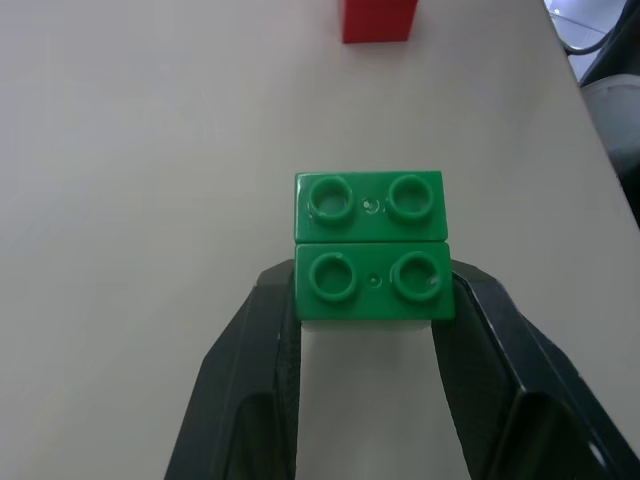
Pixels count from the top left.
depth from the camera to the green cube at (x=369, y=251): 0.085 m
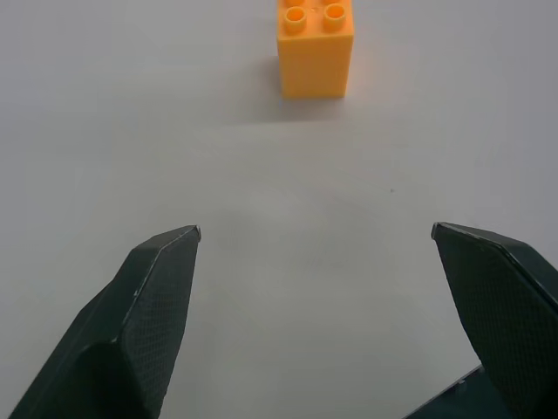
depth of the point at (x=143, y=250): 0.072 m
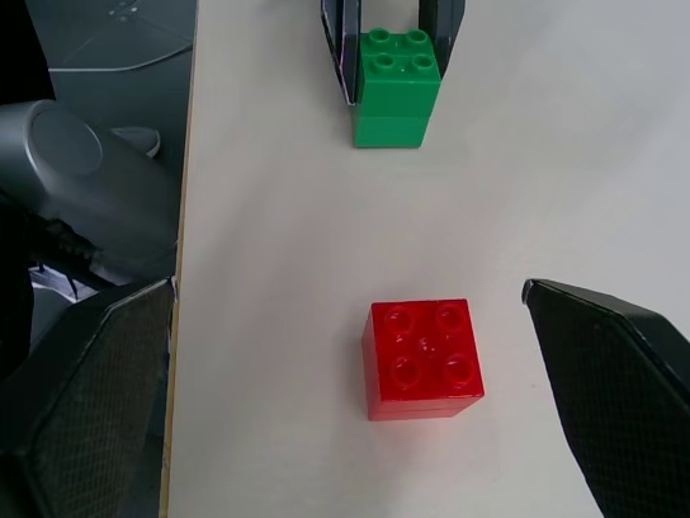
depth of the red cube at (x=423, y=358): 0.147 m
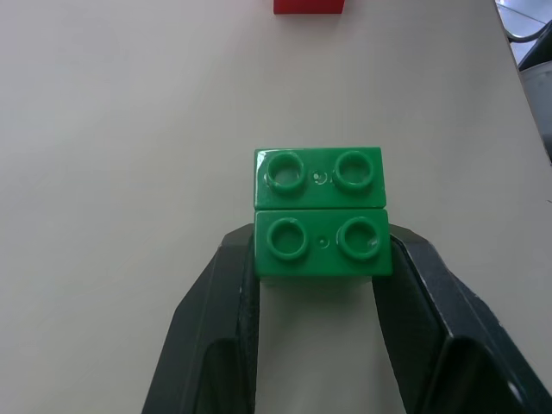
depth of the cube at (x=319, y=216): 0.084 m
